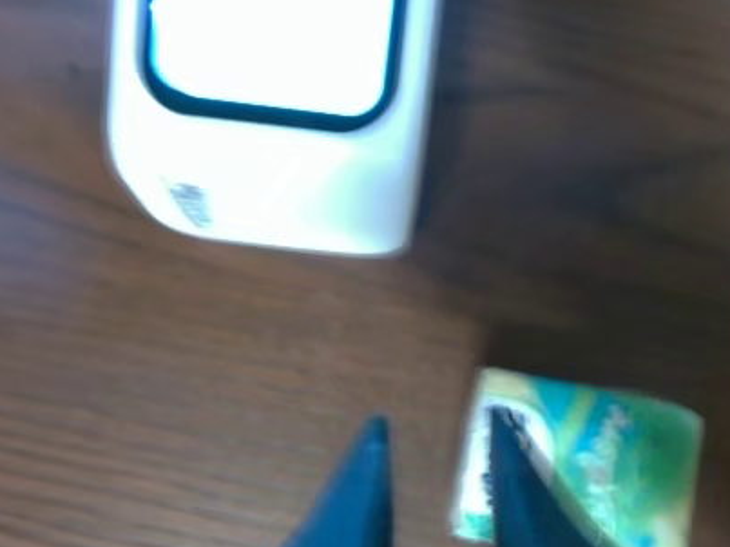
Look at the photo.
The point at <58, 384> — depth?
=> 0.218 metres
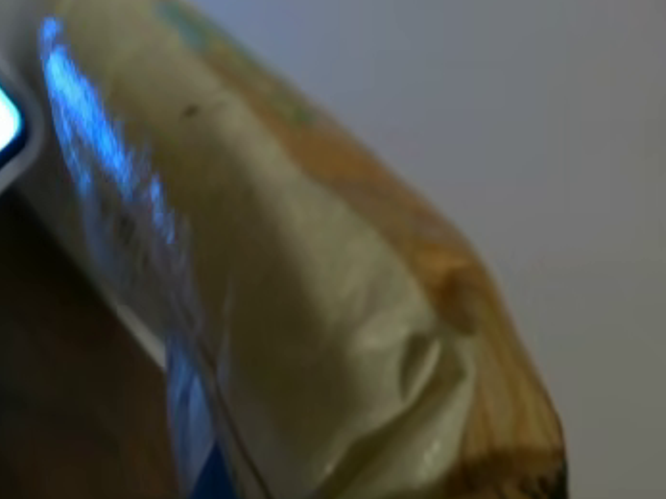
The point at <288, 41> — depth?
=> 0.269 metres
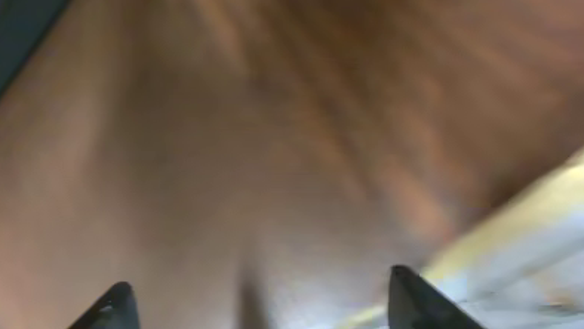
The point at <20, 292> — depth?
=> 0.250 metres
